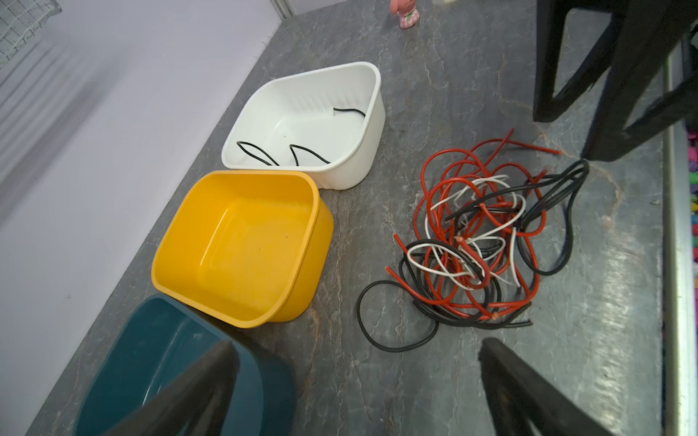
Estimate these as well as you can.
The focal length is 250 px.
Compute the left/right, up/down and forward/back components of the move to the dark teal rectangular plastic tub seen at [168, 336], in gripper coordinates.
Move 25 cm to the left, 20 cm down and 17 cm forward.
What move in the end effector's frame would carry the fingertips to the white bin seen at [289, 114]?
In gripper coordinates, the offset from the fingertips to the white bin seen at [289, 114] is 11 cm to the left, 4 cm up and 41 cm forward.
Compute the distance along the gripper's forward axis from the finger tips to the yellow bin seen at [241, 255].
Roughly 24 cm.
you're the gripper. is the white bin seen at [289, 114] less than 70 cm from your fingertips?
yes
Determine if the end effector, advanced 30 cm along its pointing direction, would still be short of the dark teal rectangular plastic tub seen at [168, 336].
no
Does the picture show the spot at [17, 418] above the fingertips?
No.
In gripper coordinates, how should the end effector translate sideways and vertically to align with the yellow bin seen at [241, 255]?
The in-plane displacement from the gripper axis to the yellow bin seen at [241, 255] amounts to 16 cm to the left and 12 cm down.
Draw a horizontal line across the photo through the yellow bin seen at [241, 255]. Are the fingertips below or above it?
In the photo, the fingertips are below the yellow bin seen at [241, 255].
